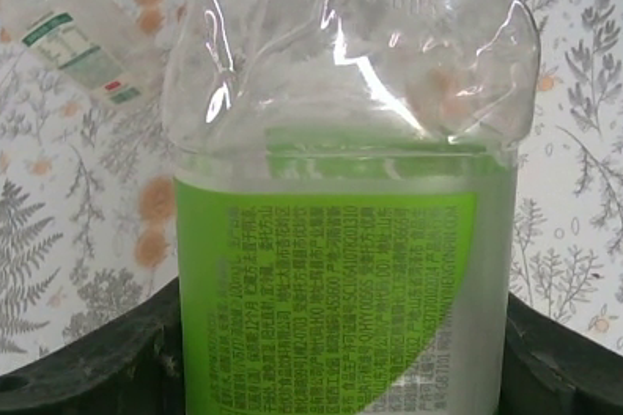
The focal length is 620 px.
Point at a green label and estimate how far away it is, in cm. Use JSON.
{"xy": [315, 294], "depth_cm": 8.1}
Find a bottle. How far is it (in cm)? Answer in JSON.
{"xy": [350, 90], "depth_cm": 7.9}
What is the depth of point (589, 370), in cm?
7.9
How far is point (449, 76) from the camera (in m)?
0.08
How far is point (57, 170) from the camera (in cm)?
53.6
